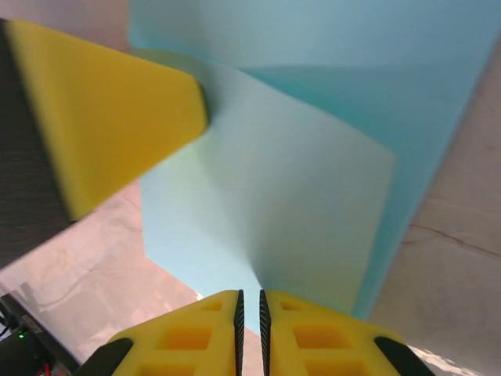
[request] In the gripper frame, what is the left/right and up/down move toward the paper at [275, 196]?
1. 0.7 centimeters right, 3.2 centimeters down
2. 0.7 centimeters right, 3.2 centimeters up
[reply] 2
[request] How far is it, along the gripper's heading, from the fingertips to the paper at [275, 196]?
[reply] 1.0 centimeters
